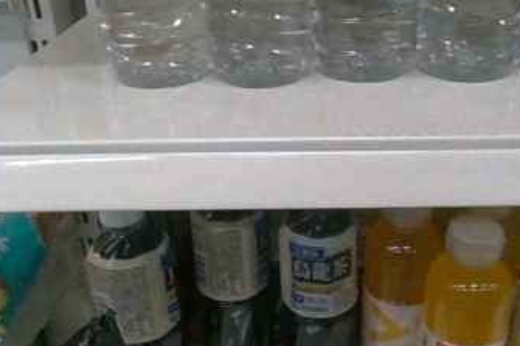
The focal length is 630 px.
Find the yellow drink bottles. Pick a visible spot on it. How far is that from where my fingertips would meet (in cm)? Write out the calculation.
Where the fingertips would meet: at (371, 342), depth ≈ 10.0 cm
Yellow drink bottles: at (466, 318), depth ≈ 45.2 cm
Forward = object depth − fingertip depth = 45.2 − 10.0 = 35.2 cm
Right of the fingertips ≈ 9.9 cm
Down from the fingertips ≈ 6.3 cm
Distance = √(forward² + right² + down²) = √(35.2² + 9.9² + 6.3²) = 37.1 cm
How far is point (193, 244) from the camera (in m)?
0.53
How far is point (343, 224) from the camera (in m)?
0.47
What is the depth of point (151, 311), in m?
0.46
